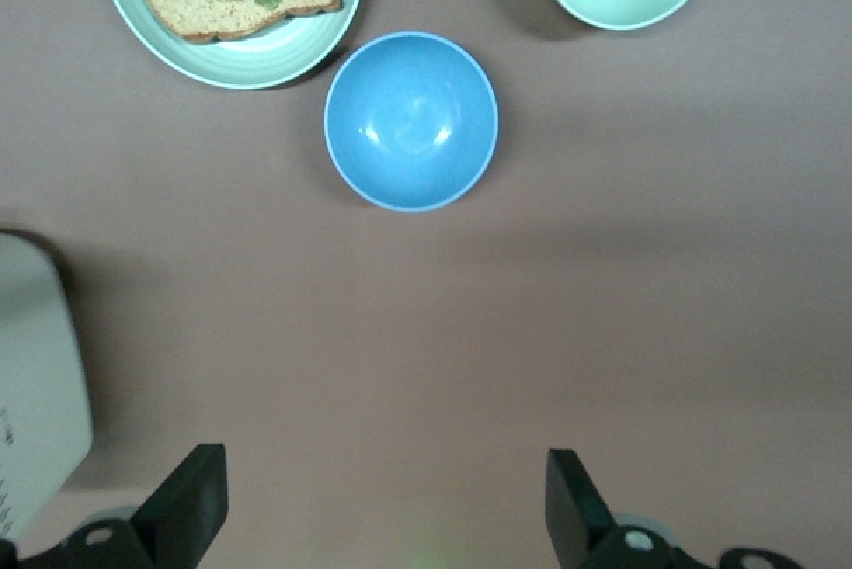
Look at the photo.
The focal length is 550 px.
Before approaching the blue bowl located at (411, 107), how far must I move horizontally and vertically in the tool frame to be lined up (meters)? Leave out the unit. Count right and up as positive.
0.002, 0.173

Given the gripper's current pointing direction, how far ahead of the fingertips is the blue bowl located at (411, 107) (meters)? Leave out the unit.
0.306

